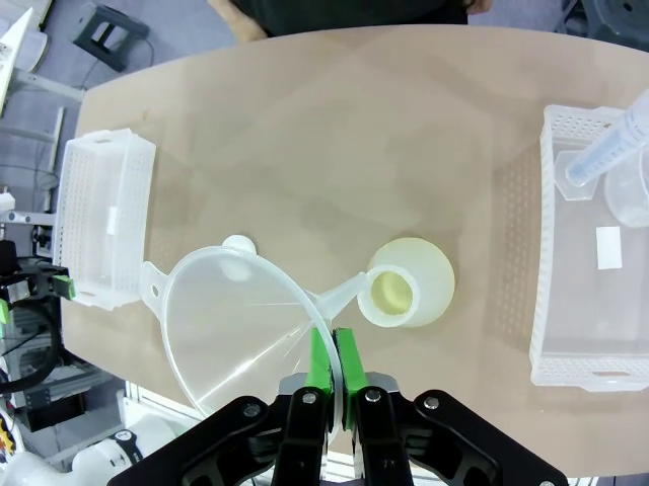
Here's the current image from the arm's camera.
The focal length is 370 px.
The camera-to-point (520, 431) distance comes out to 0.38 metres.
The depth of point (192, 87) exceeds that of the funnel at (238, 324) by 0.36 metres.
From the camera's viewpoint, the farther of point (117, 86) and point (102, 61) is point (102, 61).
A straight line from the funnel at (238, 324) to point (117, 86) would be 0.68 metres long.
